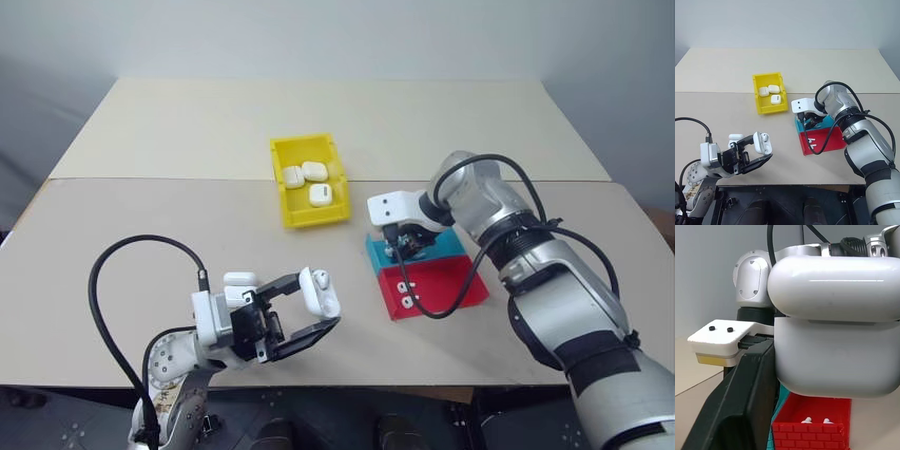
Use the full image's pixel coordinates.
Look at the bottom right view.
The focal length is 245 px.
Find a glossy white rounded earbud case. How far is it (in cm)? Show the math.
Position in the image: (840, 324)
Endpoints: (842, 397), (844, 257)
Size in the image = √((844 − 842)² + (397 − 257)²) = 140 px
Real size ≈ 5.0 cm
Distance from the camera = focal length × real size ÷ size in the image = 245 × 5.0 ÷ 140 = 8.8 cm
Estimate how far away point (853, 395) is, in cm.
9.0
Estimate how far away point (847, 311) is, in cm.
7.9
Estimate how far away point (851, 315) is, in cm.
8.0
